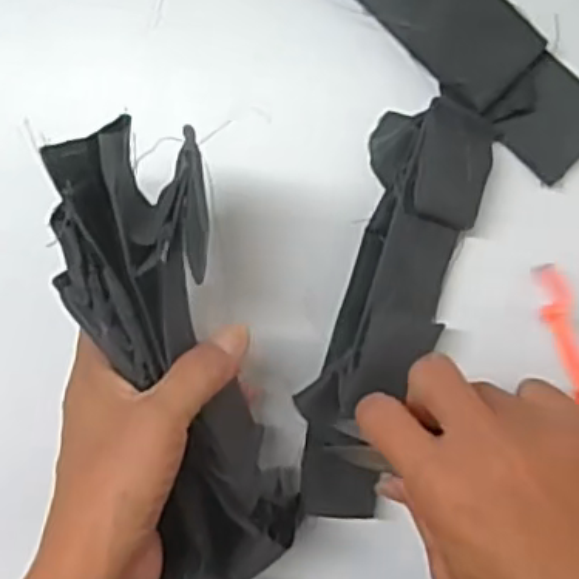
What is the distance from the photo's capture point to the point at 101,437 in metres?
0.323

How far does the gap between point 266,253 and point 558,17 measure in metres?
0.182

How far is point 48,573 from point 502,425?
167 millimetres

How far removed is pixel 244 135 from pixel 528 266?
6.06 inches

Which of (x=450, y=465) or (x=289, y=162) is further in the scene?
(x=289, y=162)

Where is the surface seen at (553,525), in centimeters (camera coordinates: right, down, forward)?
(8.4, 7.5, 27.7)

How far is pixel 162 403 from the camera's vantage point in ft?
1.064

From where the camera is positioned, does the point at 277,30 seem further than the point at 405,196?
Yes

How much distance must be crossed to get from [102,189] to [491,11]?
0.670ft

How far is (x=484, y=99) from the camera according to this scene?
401 millimetres

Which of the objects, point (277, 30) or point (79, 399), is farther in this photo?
point (277, 30)

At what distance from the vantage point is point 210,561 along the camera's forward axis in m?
0.378

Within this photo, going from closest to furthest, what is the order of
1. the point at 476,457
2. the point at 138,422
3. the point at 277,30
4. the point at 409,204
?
1. the point at 476,457
2. the point at 138,422
3. the point at 409,204
4. the point at 277,30

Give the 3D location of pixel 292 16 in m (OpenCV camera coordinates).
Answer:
(0.002, -0.135, 0.419)

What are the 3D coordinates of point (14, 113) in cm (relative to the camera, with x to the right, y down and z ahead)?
(-14.2, -9.1, 43.8)

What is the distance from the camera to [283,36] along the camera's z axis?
0.421m

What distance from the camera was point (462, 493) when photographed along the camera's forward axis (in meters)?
0.281

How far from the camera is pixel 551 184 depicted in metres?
0.410

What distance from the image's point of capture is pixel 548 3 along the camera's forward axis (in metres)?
0.407

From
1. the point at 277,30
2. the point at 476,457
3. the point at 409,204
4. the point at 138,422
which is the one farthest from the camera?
the point at 277,30

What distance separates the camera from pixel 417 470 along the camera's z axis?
0.958ft

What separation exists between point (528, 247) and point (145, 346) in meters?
0.193

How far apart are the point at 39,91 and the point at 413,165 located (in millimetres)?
197
